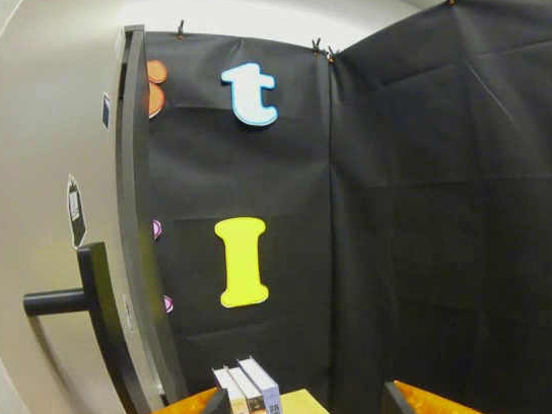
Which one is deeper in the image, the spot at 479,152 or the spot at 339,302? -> spot at 339,302
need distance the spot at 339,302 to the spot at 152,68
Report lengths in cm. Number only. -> 111.0
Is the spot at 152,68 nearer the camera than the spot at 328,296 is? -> Yes
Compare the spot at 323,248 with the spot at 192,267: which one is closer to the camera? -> spot at 192,267
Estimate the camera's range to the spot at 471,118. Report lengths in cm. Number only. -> 65.9
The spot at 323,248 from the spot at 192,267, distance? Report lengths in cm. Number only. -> 44.2
